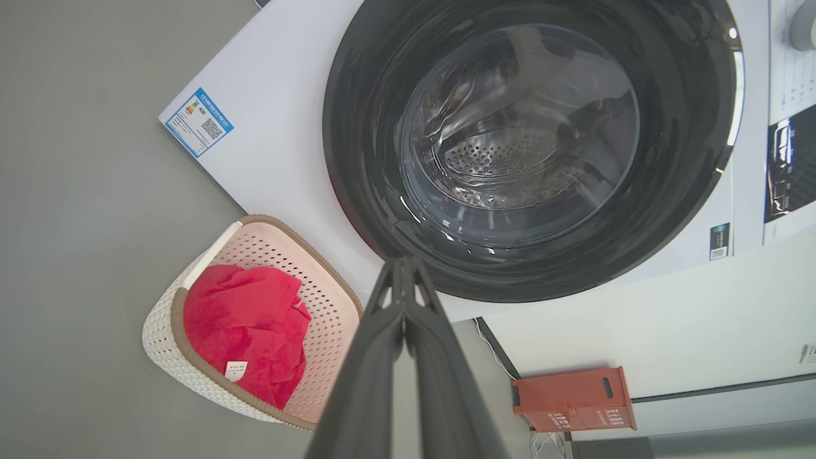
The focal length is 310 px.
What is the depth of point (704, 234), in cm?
44.0
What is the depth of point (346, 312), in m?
0.579
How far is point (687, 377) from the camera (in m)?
1.287
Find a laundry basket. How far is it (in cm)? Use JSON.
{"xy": [259, 243], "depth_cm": 49.3}
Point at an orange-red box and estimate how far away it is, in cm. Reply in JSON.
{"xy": [570, 402], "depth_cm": 128.6}
